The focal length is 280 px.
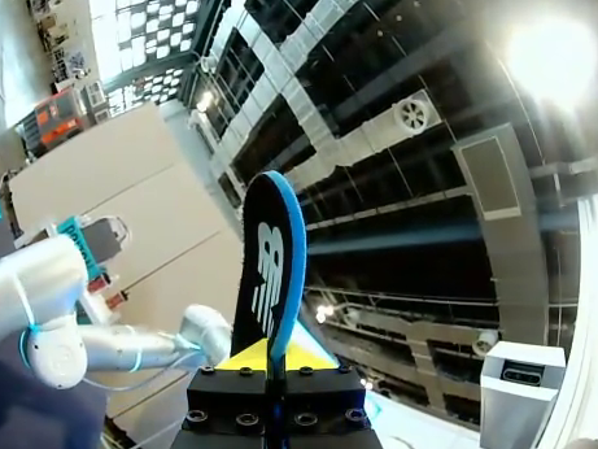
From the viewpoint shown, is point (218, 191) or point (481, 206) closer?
point (481, 206)

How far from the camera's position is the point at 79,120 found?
107.78 inches

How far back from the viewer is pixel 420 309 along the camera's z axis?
5.849 m

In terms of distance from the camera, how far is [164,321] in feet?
5.876

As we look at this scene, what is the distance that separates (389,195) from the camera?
5476mm

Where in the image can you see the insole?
(265,280)

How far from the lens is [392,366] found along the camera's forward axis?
7.136 m

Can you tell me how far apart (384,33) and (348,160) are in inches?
107.92

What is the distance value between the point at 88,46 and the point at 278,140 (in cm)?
554.3

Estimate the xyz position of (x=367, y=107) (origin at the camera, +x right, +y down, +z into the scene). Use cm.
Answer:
(135.7, -227.4, 487.4)

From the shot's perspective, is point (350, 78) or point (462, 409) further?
point (462, 409)

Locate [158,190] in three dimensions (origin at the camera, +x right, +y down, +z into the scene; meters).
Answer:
(-1.164, -0.298, 2.071)

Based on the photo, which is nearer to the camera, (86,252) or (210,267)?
(86,252)

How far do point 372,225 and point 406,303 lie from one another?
2.094 meters

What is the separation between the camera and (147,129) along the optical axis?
7.076ft

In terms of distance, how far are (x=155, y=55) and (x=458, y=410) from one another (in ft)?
44.043

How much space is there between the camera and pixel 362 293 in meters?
7.064

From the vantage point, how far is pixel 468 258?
4.534m
